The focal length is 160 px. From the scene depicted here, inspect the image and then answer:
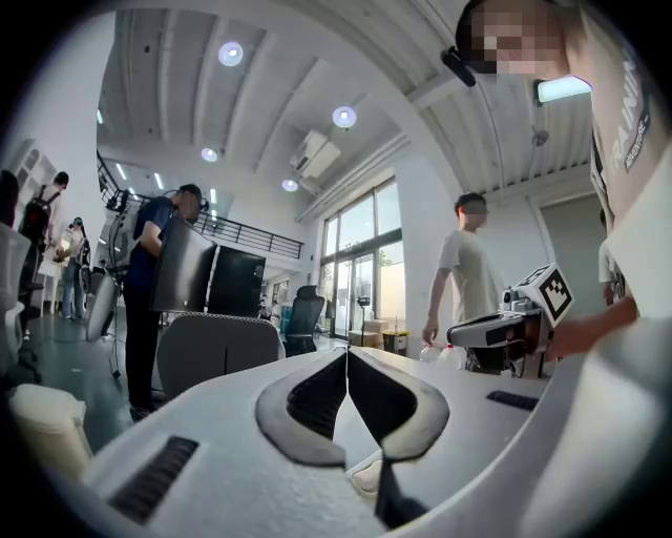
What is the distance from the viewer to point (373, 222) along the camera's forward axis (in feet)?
13.555

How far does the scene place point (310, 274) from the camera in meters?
5.370

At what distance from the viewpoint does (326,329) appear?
4462 millimetres

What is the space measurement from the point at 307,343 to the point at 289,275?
529.1 centimetres

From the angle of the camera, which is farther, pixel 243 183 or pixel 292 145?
pixel 243 183

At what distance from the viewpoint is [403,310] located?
2997mm

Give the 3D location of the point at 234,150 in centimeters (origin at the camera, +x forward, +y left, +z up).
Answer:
(433.8, 381.1, 428.9)

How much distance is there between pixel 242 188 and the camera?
5174mm

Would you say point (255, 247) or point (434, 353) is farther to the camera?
point (255, 247)

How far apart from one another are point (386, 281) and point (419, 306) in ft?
3.567

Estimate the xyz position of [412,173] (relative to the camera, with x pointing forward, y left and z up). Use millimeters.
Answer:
(3040, -1595, 2111)

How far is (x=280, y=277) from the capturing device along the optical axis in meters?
6.547

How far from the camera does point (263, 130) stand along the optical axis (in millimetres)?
3814

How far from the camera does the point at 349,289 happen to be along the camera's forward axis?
4282 millimetres

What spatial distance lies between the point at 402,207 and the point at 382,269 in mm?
1454

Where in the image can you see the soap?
[368,478]

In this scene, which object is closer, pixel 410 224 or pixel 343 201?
pixel 410 224

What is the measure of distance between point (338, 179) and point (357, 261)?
2.936 meters
